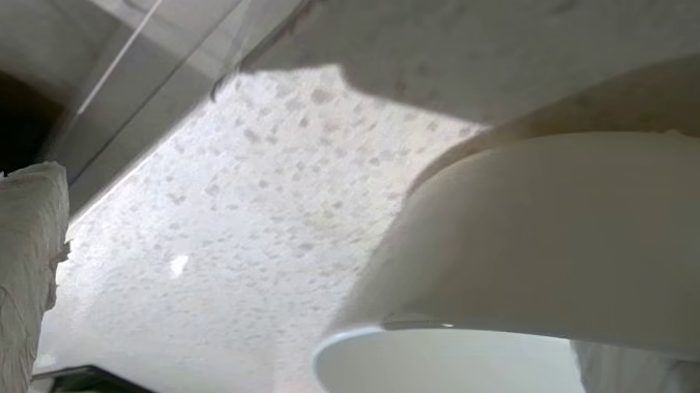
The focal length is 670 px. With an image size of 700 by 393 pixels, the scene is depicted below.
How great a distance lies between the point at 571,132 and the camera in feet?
0.45

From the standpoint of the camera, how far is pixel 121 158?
210 mm

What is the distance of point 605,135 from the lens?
0.13 m

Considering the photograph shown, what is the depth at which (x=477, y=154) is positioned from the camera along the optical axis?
0.15m

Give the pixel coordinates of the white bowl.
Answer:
(613, 232)
